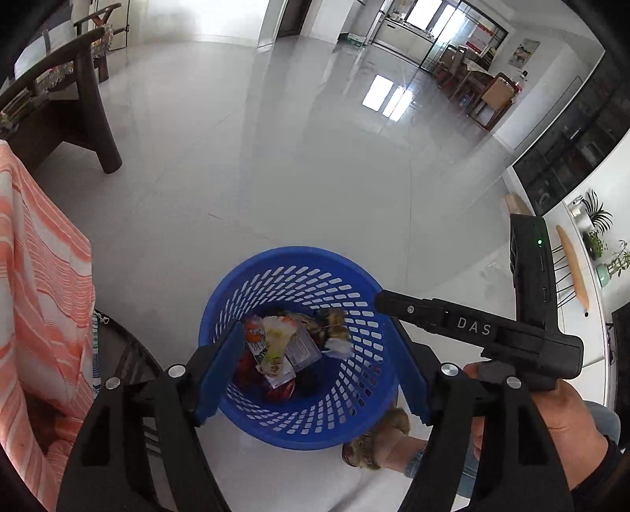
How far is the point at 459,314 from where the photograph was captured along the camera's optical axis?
11.8cm

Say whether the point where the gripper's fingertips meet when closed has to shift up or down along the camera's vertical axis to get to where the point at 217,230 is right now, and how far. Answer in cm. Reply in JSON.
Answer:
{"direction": "up", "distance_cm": 11.8}

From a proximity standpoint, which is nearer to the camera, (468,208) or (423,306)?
(423,306)

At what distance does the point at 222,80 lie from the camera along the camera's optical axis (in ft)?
3.10

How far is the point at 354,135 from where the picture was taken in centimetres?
96.3

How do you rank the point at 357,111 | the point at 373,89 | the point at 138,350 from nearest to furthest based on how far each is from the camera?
the point at 138,350, the point at 357,111, the point at 373,89

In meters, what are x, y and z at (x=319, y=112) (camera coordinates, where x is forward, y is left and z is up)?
(0.983, -0.026, 0.711)

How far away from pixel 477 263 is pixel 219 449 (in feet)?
3.45

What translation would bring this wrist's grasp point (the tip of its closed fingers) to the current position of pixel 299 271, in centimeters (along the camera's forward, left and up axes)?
(21.0, 2.2, 2.4)

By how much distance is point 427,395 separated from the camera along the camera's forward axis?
7.0 cm

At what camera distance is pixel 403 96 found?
5.233ft

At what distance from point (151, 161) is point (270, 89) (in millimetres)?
758

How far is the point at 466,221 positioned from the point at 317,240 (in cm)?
75.8

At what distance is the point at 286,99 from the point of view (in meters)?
0.97

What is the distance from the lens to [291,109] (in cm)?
93.0

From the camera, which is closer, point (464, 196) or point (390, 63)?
point (464, 196)

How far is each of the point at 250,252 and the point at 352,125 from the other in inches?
32.83

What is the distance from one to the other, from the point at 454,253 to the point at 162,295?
935mm

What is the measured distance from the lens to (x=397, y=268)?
2.227 ft

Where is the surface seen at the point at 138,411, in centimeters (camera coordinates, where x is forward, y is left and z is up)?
(6.0, 6.7, -5.7)

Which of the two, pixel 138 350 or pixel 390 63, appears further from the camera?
pixel 390 63

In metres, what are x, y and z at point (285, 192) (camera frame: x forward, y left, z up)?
(0.684, 0.086, 0.209)

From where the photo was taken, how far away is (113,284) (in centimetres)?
41.8

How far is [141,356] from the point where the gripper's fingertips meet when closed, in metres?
0.44

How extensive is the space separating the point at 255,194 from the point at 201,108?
561mm

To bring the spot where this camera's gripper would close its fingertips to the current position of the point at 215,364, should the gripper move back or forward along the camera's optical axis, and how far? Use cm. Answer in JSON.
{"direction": "back", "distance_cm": 4.2}

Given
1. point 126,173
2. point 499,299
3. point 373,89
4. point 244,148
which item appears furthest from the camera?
point 373,89
